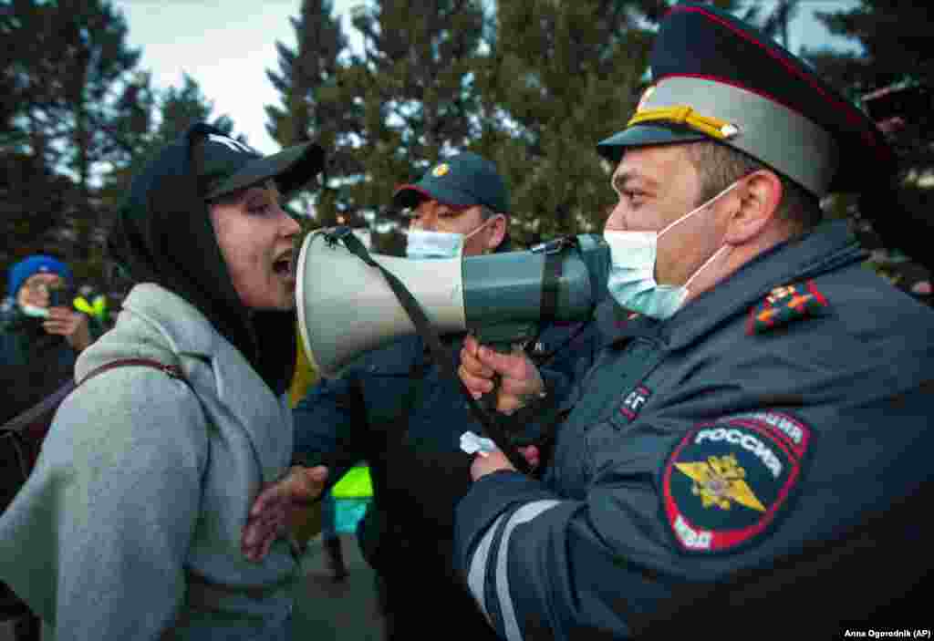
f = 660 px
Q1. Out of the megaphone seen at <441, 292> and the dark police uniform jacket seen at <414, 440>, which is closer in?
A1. The megaphone

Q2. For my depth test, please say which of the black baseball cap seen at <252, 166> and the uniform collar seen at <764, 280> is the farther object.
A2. The black baseball cap

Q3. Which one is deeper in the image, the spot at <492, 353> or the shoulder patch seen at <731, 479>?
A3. The spot at <492, 353>

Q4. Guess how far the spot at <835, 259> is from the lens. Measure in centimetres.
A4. 54.3 centimetres

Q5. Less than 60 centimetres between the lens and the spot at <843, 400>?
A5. Yes

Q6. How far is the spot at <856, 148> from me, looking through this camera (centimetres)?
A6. 58.6 centimetres

